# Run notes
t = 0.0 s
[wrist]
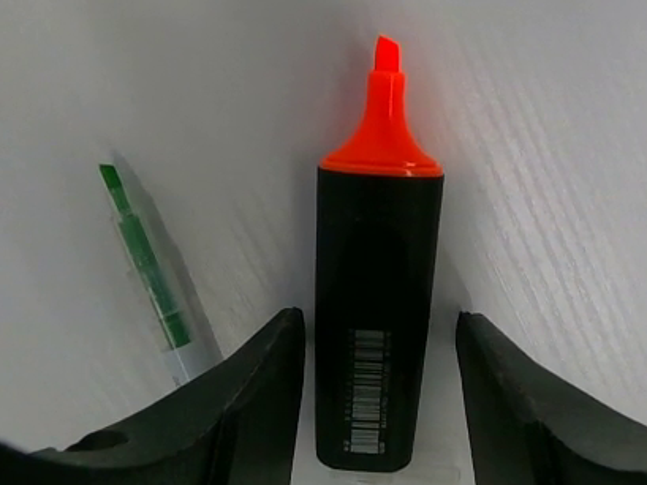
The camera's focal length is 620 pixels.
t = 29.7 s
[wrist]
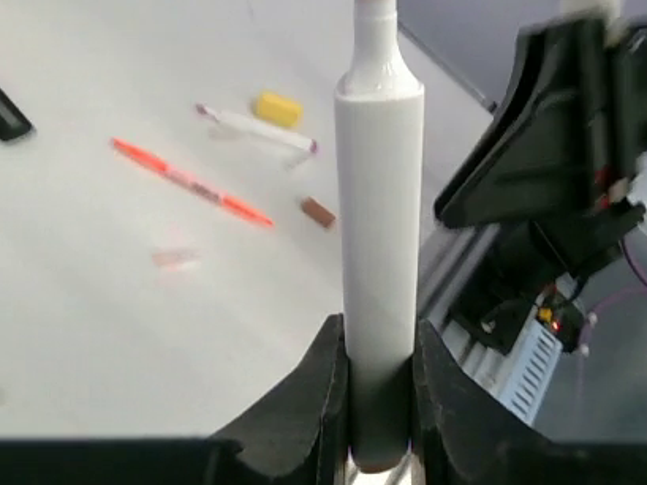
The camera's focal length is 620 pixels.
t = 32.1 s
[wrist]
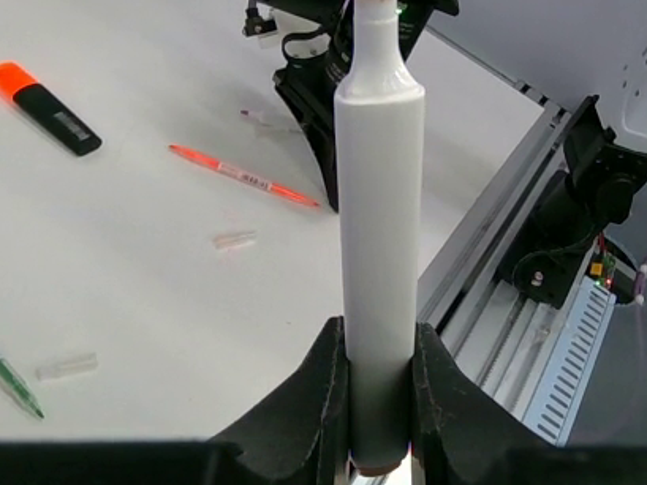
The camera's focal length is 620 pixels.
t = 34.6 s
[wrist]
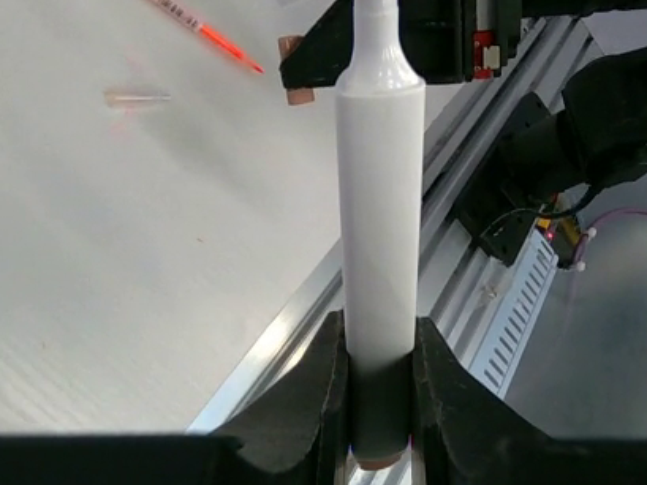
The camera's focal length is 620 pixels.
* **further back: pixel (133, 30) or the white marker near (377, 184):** pixel (133, 30)
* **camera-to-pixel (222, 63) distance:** 15.3 inches
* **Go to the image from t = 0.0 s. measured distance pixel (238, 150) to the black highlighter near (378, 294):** 1.8 inches
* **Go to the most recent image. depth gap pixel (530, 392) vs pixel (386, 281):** 14.2 inches
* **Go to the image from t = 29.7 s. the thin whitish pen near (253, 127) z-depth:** 22.3 inches
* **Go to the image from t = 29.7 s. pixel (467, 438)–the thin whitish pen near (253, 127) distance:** 20.2 inches
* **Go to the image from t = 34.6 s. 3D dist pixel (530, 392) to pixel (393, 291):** 15.9 inches
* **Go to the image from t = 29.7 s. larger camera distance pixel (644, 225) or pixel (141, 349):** pixel (644, 225)
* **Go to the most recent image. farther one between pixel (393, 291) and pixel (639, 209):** pixel (639, 209)
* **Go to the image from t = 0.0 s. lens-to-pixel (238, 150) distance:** 5.7 inches
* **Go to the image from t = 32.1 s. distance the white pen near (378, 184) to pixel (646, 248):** 26.2 inches
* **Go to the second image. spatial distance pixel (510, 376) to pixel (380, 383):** 18.3 inches
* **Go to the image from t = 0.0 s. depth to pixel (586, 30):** 5.2 inches
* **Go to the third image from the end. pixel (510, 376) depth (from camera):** 21.4 inches
